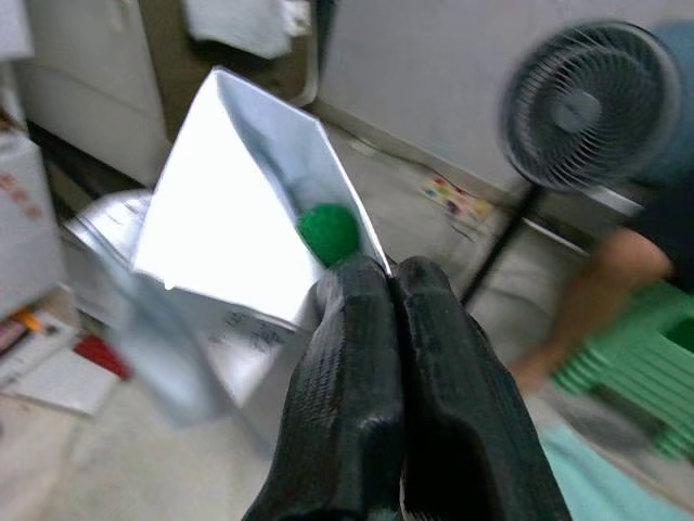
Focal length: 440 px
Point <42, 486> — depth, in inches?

I'd estimate 30.0 in.

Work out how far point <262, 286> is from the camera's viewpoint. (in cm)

It's about 10.4 cm away.

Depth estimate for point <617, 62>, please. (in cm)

Roughly 65.2 cm from the viewpoint.

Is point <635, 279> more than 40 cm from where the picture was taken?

Yes

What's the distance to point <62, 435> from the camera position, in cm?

About 81.2 cm.

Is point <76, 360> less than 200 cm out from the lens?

Yes

